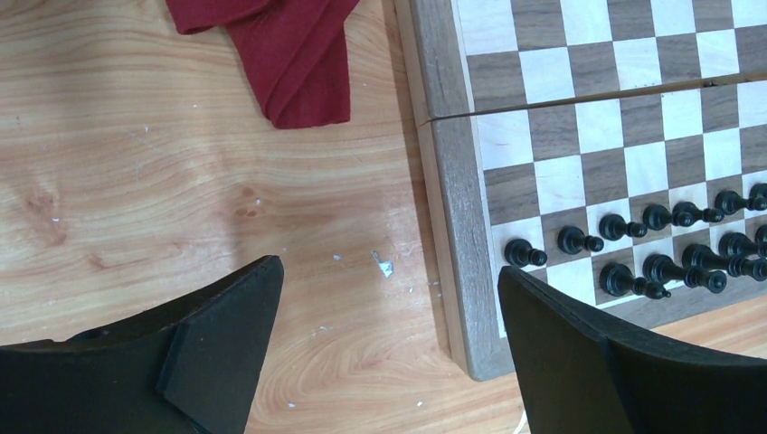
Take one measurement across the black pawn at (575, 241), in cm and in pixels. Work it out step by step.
Real size ≈ 2.2 cm
Edges: (559, 234), (597, 252)
Size in the image = √((597 - 559)² + (252 - 234)²) = 42 px
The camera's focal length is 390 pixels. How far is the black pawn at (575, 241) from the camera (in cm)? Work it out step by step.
Depth = focal length × real size / size in the image = 390 × 2.2 / 42 = 20.4 cm
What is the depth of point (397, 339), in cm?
22.8
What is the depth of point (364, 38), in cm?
21.4
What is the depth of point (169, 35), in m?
0.19
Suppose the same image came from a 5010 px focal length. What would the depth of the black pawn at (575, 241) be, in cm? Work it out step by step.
Depth = focal length × real size / size in the image = 5010 × 2.2 / 42 = 262.4 cm
